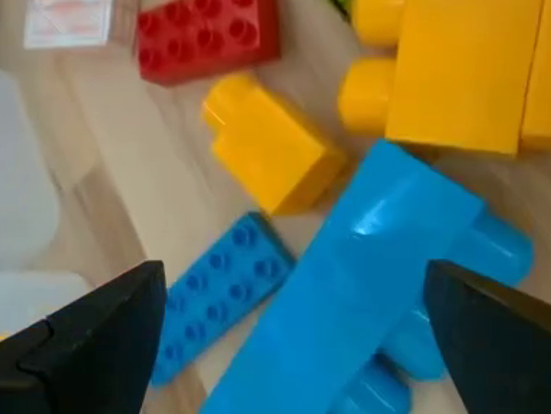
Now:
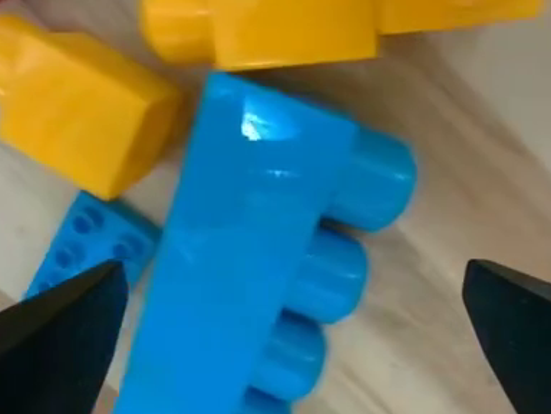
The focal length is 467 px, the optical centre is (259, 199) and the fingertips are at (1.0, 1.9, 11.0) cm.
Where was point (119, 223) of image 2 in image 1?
[266, 246]
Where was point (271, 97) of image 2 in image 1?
[419, 165]
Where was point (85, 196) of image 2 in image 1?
[248, 217]
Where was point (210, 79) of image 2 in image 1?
[373, 148]
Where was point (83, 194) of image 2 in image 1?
[248, 216]
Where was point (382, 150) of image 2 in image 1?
[499, 230]
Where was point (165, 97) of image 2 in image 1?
[335, 154]
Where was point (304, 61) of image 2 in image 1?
[453, 143]
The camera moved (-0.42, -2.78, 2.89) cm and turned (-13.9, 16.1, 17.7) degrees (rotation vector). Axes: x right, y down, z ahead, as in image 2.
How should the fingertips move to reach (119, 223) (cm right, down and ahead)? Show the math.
Same point in image 1: (266, 246)
Lens distortion: small
Corrected for the turn = (266, 246) rotated by (13.9, -16.1, -17.7) degrees = (130, 149)
Disparity in y = 149 - 223 = -74 px
Pixels from centre = 149 - 199 = -50 px
Depth = (focal length * move down - pixels from centre * move ahead) / disparity = (467 * (-2.78) - (-50) * 2.89) / (-74) = (-1298.26 - (-144.5)) / (-74) = -1153.76 / (-74) = 15.6 cm
Right of the camera = (x - centre x) * depth / focal length = (119 - 259) * 15.6 / 467 = -4.7 cm
Down from the camera = (y - centre y) * depth / focal length = (223 - 199) * 15.6 / 467 = 0.8 cm
Offset = (right, down, depth) - fingertips = (-4.7, 0.8, 15.6) - (1.0, 1.9, 11.0) = (-5.7, -1.1, 4.6) cm
Is that point where the fingertips would close? no
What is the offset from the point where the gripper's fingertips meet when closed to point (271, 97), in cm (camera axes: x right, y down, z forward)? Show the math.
Same point in image 1: (419, 165)
Lens distortion: small
Corrected for the turn = (419, 165) rotated by (13.9, -16.1, -17.7) degrees = (253, 24)
Disparity in y = 24 - 97 = -73 px
Pixels from centre = 24 - 199 = -175 px
Depth = (focal length * move down - pixels from centre * move ahead) / disparity = (467 * (-2.78) - (-175) * 2.89) / (-73) = (-1298.26 - (-505.75)) / (-73) = -792.51 / (-73) = 10.9 cm
Right of the camera = (x - centre x) * depth / focal length = (271 - 259) * 10.9 / 467 = 0.3 cm
Down from the camera = (y - centre y) * depth / focal length = (97 - 199) * 10.9 / 467 = -2.4 cm
Offset = (right, down, depth) - fingertips = (0.3, -2.4, 10.9) - (1.0, 1.9, 11.0) = (-0.7, -4.3, -0.1) cm
Is that point where the fingertips would close? no
